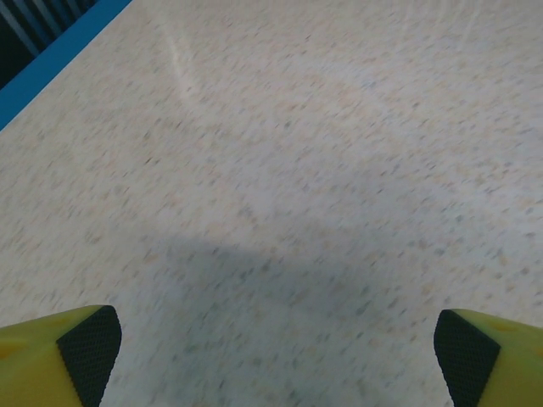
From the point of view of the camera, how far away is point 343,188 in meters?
0.206

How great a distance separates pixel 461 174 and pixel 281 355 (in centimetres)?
15.3

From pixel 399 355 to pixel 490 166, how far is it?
13.4cm

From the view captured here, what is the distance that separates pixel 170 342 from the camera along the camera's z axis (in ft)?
0.534

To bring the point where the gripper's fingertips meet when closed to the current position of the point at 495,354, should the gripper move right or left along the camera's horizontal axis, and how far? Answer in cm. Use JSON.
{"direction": "right", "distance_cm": 4.6}

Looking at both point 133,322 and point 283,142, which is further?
point 283,142

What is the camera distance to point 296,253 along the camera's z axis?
0.604 feet

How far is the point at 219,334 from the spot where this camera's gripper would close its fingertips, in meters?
0.081

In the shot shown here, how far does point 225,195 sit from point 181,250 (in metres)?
0.044

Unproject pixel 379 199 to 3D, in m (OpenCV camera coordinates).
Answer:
(0.065, -0.002, 0.199)

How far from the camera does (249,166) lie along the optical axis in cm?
22.2

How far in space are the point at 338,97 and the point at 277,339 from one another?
180 mm

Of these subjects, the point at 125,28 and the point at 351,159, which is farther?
the point at 125,28

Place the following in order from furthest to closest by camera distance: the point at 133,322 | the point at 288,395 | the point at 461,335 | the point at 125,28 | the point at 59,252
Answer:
the point at 125,28 → the point at 59,252 → the point at 133,322 → the point at 288,395 → the point at 461,335

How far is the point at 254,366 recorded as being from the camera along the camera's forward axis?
0.154 m

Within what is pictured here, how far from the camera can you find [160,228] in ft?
0.655

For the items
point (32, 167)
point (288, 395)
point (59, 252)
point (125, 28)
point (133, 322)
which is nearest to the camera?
point (288, 395)

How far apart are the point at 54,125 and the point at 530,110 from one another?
356 millimetres

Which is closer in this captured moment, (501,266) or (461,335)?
(461,335)

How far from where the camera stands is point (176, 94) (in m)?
0.269

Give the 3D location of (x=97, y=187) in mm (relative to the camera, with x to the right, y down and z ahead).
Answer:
(-118, -10, 221)

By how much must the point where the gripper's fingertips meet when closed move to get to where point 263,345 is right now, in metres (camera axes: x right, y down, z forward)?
(-0.005, 0.034, 0.066)

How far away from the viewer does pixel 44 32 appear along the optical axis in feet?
1.105

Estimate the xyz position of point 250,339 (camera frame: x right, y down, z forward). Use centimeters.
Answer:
(-1.0, 6.7, 16.1)

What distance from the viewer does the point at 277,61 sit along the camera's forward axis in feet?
0.930

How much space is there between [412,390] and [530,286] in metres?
0.082

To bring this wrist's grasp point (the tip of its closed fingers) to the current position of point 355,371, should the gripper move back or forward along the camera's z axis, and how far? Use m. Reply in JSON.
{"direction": "forward", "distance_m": 0.056}
